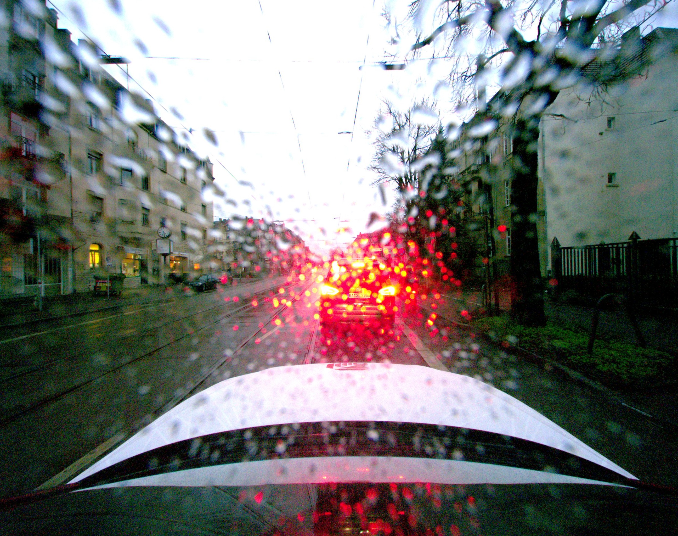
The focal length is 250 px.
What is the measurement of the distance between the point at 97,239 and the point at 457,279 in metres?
26.3

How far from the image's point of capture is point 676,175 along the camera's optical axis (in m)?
15.0

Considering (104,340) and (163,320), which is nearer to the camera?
(104,340)

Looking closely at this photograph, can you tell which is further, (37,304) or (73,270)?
(73,270)

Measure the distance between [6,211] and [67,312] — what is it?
30.0ft

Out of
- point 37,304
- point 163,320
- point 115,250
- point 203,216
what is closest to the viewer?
point 163,320

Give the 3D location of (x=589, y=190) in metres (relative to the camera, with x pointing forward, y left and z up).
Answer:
(17.59, -17.05, 5.16)

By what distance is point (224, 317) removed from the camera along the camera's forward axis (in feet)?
27.1

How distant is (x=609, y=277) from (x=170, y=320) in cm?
1403

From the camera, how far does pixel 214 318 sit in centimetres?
815

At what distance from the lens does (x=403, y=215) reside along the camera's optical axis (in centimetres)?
1696

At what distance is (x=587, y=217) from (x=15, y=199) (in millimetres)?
35300

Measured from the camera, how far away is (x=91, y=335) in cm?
640

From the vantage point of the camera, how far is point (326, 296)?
18.6 ft

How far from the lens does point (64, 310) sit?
1086 cm

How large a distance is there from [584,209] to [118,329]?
2583 cm

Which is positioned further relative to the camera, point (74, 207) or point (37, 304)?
point (74, 207)

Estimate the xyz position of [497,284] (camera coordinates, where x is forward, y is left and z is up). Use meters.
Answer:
(6.86, -4.16, -0.49)

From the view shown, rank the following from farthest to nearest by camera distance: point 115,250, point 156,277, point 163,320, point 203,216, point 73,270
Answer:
point 203,216
point 156,277
point 115,250
point 73,270
point 163,320

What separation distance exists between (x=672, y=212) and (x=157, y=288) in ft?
120

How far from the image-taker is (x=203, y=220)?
3558 centimetres

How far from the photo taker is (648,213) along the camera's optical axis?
53.3 ft

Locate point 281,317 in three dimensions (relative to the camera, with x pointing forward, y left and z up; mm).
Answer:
(7897, 1927, -1576)
